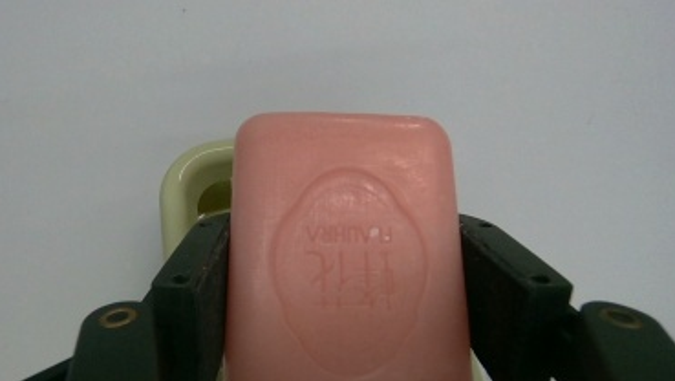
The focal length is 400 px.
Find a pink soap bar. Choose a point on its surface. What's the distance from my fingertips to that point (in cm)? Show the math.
Where the fingertips would meet: at (334, 242), depth ~ 11.2 cm
Pink soap bar: at (348, 347), depth ~ 6.9 cm
Ahead = object depth - fingertip depth = 6.9 - 11.2 = -4.3 cm
Right of the fingertips ~ -0.2 cm
Down from the fingertips ~ 1.6 cm
Distance = sqrt(ahead**2 + right**2 + down**2) = sqrt((-4.3)**2 + (-0.2)**2 + 1.6**2) = 4.6 cm
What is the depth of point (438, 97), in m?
0.191
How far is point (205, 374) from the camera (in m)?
0.068
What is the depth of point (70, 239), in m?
0.155
